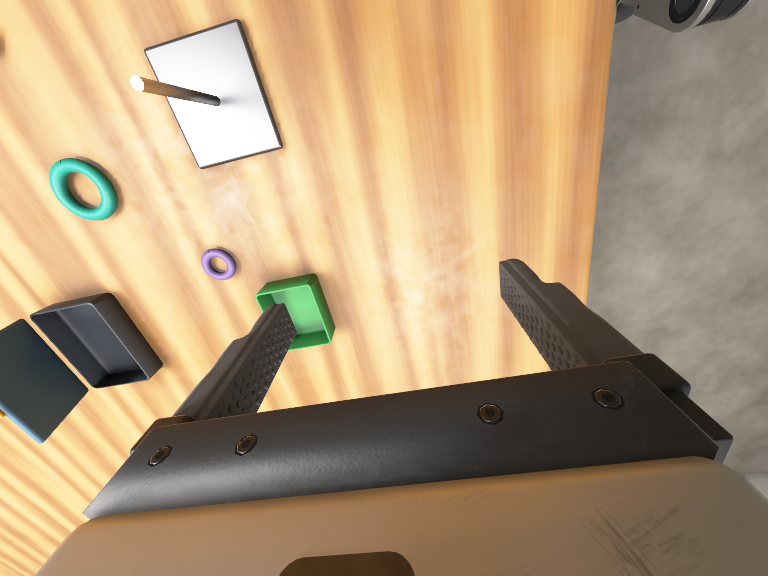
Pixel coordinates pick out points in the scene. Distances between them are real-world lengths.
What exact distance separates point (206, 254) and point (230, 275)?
0.040 meters

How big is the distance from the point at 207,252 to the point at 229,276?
4.2cm

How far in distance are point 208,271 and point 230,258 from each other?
39 millimetres

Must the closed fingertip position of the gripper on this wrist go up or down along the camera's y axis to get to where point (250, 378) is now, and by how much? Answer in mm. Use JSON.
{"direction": "down", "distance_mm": 30}

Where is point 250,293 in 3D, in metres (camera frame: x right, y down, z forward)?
(-0.200, 0.008, 0.436)

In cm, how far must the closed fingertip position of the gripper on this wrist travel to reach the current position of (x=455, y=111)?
27.6

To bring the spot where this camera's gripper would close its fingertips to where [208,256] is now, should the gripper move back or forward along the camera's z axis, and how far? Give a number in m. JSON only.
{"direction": "forward", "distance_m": 0.246}

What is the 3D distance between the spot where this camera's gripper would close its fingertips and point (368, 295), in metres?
0.281

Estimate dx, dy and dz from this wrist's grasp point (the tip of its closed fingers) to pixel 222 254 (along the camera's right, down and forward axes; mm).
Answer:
(-224, -52, 245)

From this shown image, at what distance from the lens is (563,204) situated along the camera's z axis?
365 mm

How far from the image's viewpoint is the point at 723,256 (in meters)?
1.211

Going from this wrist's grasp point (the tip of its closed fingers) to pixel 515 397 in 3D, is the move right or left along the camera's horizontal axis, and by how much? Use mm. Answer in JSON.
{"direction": "right", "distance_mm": 22}

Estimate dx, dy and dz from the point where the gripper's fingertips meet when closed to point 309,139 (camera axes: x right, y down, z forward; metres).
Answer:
(-0.091, -0.180, 0.188)

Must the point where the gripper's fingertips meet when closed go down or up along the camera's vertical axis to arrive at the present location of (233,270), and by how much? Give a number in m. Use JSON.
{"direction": "up", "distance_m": 0.030}

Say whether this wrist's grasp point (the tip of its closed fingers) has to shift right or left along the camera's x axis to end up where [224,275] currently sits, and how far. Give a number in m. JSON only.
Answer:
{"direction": "left", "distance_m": 0.229}

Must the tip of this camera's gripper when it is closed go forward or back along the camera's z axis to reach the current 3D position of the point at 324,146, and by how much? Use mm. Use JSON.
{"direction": "forward", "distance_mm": 191}

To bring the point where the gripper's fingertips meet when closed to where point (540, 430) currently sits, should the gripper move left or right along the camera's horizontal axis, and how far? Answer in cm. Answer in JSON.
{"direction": "right", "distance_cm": 2.4}

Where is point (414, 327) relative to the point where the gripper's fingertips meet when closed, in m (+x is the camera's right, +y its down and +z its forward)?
(0.044, 0.056, 0.303)

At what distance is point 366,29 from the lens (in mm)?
294

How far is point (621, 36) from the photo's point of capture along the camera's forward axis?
90.4cm
